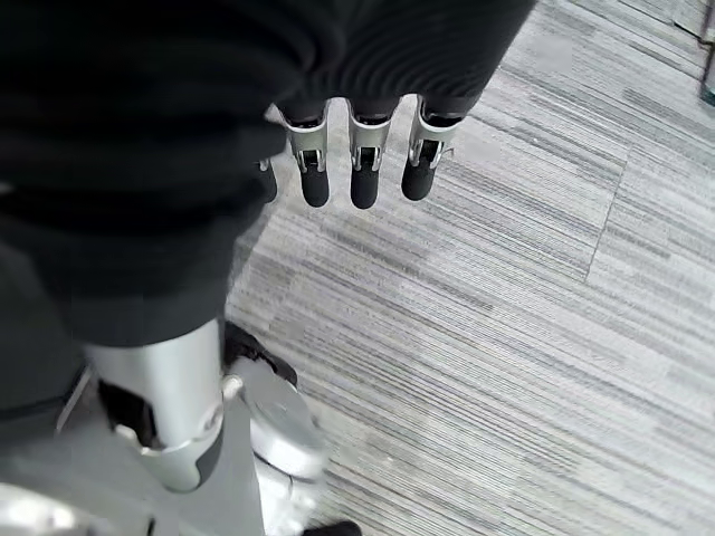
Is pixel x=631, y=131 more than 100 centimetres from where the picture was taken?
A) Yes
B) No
B)
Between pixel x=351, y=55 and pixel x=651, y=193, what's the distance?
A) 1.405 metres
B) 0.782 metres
B)
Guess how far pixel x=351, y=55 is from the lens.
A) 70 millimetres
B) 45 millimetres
A)
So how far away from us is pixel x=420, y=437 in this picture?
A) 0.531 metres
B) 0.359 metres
A)
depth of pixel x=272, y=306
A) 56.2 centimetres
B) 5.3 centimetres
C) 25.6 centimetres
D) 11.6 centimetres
A)
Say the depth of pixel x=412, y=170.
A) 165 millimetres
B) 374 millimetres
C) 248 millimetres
A)
